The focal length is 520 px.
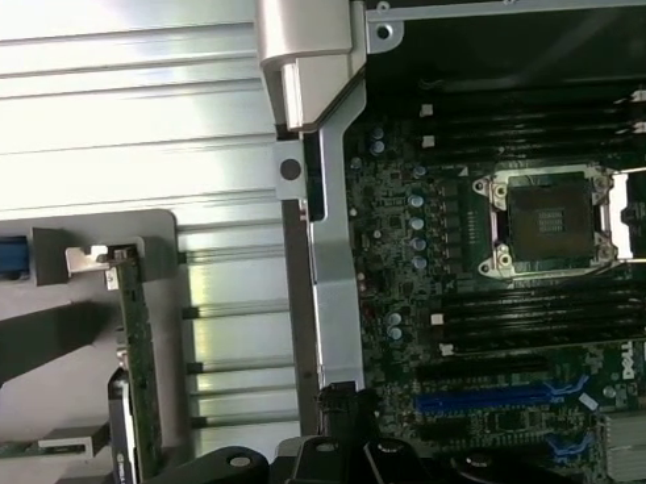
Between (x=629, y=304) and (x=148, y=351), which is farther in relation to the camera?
(x=629, y=304)

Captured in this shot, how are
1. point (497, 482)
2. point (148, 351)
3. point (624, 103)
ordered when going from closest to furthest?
point (497, 482) → point (148, 351) → point (624, 103)

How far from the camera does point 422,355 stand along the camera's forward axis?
1.149 feet

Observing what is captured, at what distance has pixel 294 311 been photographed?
1.157 feet

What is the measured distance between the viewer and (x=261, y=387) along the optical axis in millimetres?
367

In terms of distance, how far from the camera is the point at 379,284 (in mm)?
346

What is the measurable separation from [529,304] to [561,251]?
1.64 inches

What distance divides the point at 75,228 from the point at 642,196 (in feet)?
1.287

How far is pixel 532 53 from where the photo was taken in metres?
0.285

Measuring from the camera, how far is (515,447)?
35.3 cm

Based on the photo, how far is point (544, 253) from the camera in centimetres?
35.1

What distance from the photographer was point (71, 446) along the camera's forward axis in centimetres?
33.8

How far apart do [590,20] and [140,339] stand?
0.287 metres

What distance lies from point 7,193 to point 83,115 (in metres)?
0.078

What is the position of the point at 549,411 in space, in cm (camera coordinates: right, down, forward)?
(15.6, 11.7, 35.3)

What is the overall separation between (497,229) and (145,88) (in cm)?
26.2

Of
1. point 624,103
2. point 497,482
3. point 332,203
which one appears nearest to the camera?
point 497,482

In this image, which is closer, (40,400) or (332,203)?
(332,203)

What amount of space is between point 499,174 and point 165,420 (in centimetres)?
28.7

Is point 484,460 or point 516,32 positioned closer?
point 484,460

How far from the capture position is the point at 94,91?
1.187 ft

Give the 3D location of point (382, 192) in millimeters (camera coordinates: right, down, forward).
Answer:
(40, -33, 349)

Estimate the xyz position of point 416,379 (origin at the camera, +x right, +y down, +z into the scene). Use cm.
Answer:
(6.3, 9.3, 34.9)
